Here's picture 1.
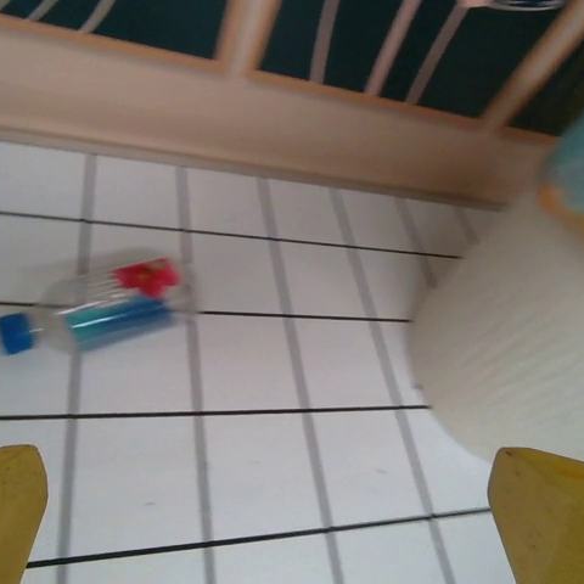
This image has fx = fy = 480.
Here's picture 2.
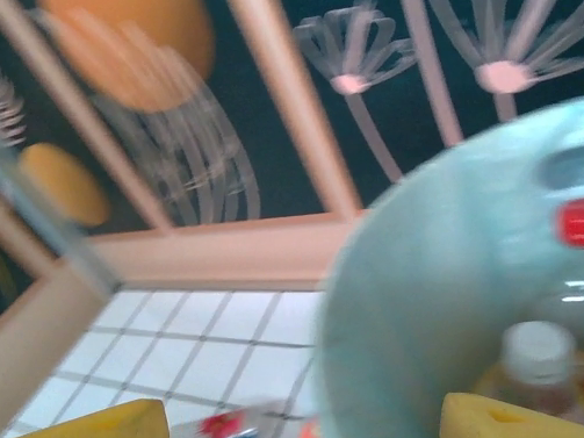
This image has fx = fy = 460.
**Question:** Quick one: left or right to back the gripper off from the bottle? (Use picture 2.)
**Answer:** left

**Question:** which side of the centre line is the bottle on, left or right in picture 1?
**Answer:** left

